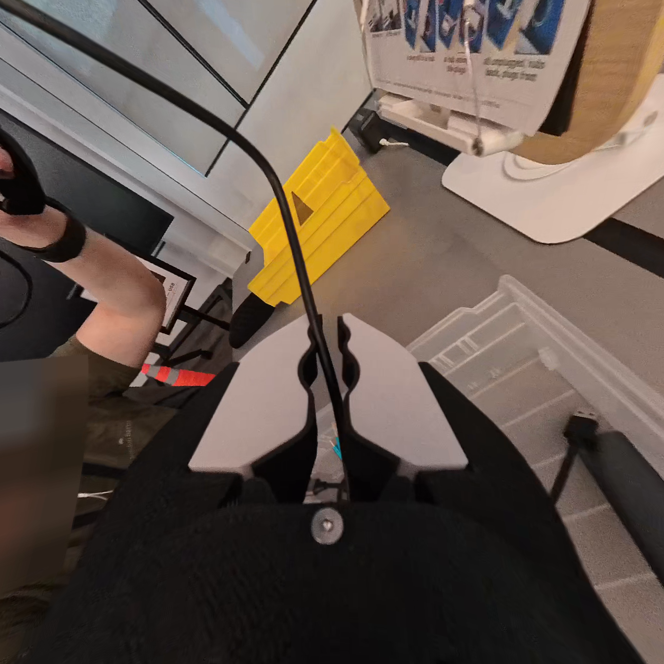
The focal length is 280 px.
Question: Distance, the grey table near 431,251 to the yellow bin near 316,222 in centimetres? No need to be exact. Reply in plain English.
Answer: The distance separating the grey table near 431,251 and the yellow bin near 316,222 is roughly 19 cm.

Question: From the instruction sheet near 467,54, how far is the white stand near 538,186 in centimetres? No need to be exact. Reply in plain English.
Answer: A string stretched from the instruction sheet near 467,54 to the white stand near 538,186 would measure 18 cm.

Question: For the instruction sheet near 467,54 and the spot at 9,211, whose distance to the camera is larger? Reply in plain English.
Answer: Between the instruction sheet near 467,54 and the spot at 9,211, the object deeper in the scene is the spot at 9,211.

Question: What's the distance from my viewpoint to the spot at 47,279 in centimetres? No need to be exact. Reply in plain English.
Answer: By my estimate, the spot at 47,279 is 149 cm from the camera.

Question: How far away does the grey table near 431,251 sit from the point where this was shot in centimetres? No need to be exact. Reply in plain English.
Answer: The distance from the camera to the grey table near 431,251 is 37 cm.

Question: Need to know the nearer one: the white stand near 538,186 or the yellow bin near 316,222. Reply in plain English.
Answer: Of the yellow bin near 316,222 and the white stand near 538,186, the one nearer the lens is the white stand.

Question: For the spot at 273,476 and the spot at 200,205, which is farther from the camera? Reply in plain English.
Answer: Checking the spot at 273,476 against the spot at 200,205, the farther from the camera turns out to be the spot at 200,205.

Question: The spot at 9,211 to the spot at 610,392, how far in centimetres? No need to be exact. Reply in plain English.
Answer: A straight line from the spot at 9,211 to the spot at 610,392 would be 42 cm long.

